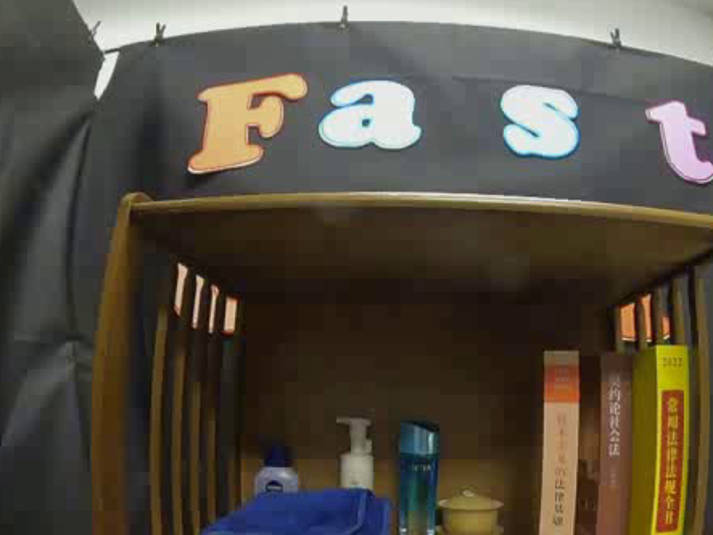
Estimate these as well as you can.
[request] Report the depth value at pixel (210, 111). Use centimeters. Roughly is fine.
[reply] 153 cm
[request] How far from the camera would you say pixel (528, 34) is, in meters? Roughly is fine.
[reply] 1.63 m
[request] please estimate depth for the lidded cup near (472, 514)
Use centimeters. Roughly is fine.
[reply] 63 cm
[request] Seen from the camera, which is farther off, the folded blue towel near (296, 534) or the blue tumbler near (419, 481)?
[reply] the blue tumbler
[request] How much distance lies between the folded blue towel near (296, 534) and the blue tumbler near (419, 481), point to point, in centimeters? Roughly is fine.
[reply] 24 cm
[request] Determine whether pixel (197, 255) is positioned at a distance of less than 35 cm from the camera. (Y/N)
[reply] N
